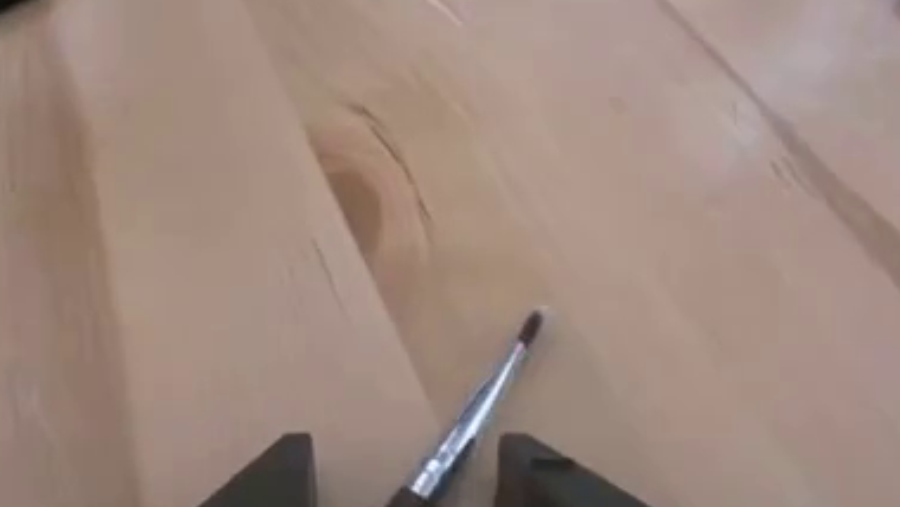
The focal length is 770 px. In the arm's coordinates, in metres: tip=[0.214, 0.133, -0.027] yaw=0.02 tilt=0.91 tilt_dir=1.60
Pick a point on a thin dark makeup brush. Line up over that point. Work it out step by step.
Thin dark makeup brush: pixel (432, 477)
Where the gripper would land: (411, 469)
Error right in the image ≈ 0.002 m
Error up in the image ≈ -0.003 m
Image right, in the arm's axes = (cos(yaw), sin(yaw)) = (cos(0.02), sin(0.02)) = (1.000, 0.020)
Image up, in the arm's axes = (-sin(yaw), cos(yaw)) = (-0.020, 1.000)
Move = error right × image right + error up × image up = 0.002 × (1.000, 0.020) + (-0.003) × (-0.020, 1.000) = (0.002, -0.003) m
Target = tip + move = (0.214, 0.133) + (0.002, -0.003) = (0.216, 0.130) m
Distance to move = √(0.002² + (-0.003)²) = 0.004 m
Lined up before the move (within 0.02 m)? 0.004 < 0.02, so yes
